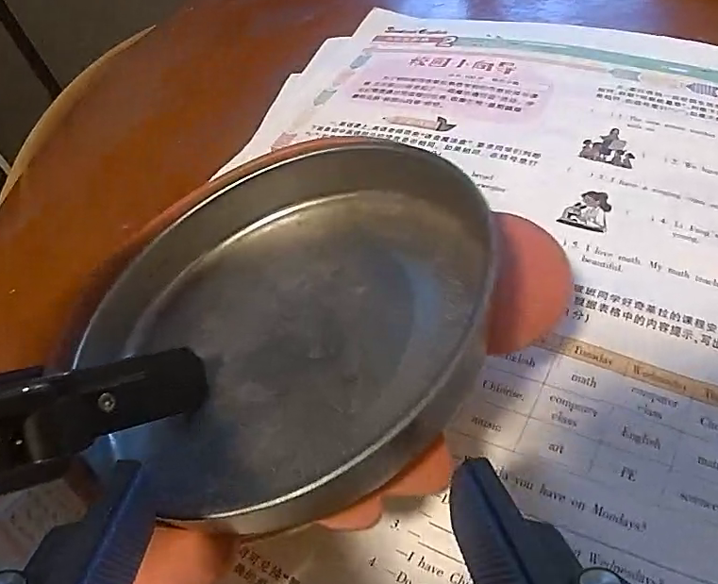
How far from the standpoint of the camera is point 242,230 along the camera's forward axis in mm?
197

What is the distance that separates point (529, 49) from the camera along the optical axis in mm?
285

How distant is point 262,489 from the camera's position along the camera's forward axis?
13.2cm

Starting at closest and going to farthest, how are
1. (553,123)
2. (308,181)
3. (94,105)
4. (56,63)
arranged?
(308,181)
(553,123)
(94,105)
(56,63)

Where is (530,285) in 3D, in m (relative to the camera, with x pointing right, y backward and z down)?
(0.047, -0.155, -0.002)

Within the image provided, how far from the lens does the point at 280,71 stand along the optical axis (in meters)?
0.339

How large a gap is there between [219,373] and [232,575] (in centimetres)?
6.1

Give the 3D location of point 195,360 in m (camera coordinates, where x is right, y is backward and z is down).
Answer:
(-0.046, -0.158, 0.019)

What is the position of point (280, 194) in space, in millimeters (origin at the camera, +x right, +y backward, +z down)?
(-26, -194, -33)

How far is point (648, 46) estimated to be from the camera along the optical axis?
0.866ft

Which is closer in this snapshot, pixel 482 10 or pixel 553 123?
pixel 553 123

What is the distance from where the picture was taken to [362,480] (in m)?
0.120

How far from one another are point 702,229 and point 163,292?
7.66 inches

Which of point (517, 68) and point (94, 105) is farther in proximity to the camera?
point (94, 105)

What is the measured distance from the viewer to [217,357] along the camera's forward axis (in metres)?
0.167

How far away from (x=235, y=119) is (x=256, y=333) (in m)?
0.188

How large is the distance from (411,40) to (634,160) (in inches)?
6.42

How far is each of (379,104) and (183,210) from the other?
133 mm

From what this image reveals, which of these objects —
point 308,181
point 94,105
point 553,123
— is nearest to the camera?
point 308,181

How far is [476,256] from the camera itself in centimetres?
15.0

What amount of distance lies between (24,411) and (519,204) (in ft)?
0.601

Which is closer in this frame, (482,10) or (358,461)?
(358,461)

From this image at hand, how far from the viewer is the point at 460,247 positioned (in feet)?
0.513
